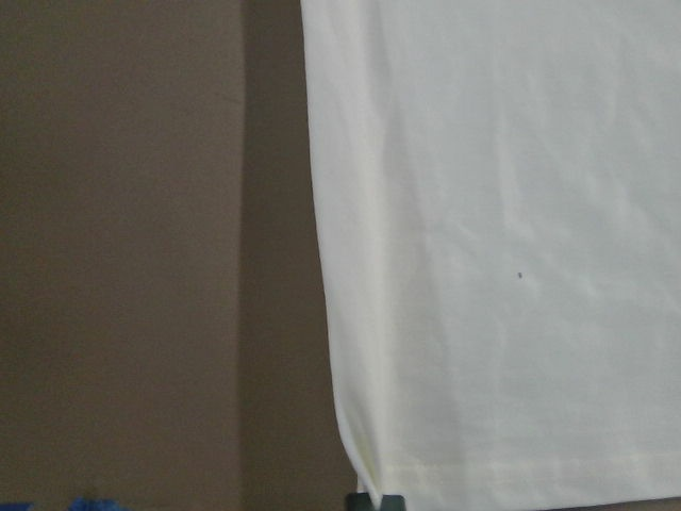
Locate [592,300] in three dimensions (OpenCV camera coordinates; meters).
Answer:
(0.118, 0.020, 0.233)

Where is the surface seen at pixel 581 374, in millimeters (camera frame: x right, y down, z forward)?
(111, 53, 227)

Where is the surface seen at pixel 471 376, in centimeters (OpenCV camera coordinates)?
(5.7, 5.2, 21.7)

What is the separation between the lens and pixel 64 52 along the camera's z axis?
0.674 feet

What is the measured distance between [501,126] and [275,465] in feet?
0.60

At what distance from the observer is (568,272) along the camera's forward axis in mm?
234

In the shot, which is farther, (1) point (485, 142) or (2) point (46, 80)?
(1) point (485, 142)

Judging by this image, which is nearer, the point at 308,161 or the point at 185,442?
the point at 185,442

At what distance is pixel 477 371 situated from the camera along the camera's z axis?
0.715 feet

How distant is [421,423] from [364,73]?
0.16 meters

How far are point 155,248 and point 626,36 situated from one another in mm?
260

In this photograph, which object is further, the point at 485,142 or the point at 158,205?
the point at 485,142

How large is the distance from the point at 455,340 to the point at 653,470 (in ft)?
0.36

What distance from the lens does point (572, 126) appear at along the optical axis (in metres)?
0.25

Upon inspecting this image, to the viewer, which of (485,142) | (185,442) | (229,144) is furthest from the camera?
(485,142)

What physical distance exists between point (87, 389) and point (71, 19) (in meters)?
0.15

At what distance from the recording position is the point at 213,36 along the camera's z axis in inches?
8.62

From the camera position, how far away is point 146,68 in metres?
0.21

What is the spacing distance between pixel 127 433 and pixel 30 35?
16.7cm

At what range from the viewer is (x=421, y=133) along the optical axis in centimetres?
23.1

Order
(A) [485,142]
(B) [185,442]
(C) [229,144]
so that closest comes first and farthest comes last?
1. (B) [185,442]
2. (C) [229,144]
3. (A) [485,142]

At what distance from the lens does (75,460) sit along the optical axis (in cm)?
18.3

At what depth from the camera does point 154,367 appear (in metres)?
0.19
